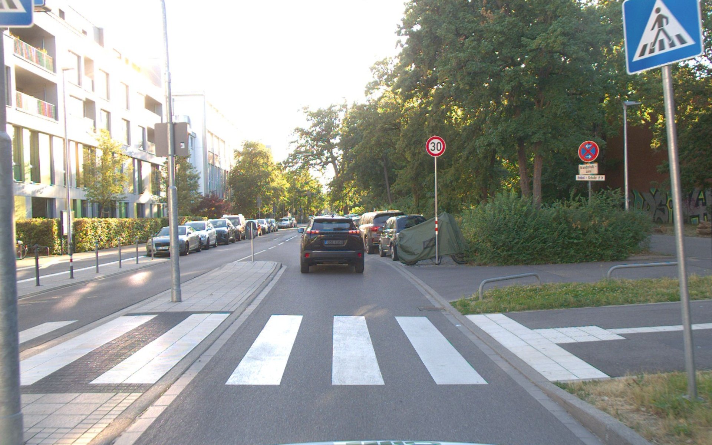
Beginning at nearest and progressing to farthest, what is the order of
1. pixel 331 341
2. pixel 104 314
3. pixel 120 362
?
pixel 120 362 → pixel 331 341 → pixel 104 314

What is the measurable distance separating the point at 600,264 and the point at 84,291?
13.0 meters

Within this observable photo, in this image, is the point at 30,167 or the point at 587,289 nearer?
the point at 587,289

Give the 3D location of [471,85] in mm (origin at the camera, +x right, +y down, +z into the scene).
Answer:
(3662, -4262, 20007)

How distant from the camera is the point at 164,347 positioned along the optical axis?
7.16 meters

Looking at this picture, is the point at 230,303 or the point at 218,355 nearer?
the point at 218,355

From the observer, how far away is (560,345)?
7.18m

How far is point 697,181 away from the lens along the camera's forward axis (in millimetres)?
31680

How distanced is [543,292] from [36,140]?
34.2 m

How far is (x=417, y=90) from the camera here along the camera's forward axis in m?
28.4

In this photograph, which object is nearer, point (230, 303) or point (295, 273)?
point (230, 303)

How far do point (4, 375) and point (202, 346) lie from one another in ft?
6.85

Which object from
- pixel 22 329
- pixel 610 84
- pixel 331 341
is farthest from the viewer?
pixel 610 84

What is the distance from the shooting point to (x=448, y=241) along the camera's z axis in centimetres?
1827

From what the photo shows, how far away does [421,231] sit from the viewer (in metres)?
18.7

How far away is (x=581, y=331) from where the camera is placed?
25.9ft

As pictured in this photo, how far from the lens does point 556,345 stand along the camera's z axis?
7225 millimetres

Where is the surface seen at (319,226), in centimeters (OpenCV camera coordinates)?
(-114, 20, 1597)

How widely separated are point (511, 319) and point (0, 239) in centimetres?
2825

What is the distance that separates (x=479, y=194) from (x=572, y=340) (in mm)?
19090

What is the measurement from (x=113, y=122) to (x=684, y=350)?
47.6m

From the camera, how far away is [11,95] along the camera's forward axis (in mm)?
32646

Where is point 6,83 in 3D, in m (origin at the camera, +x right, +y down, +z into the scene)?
(-19.38, -7.03, 32.61)
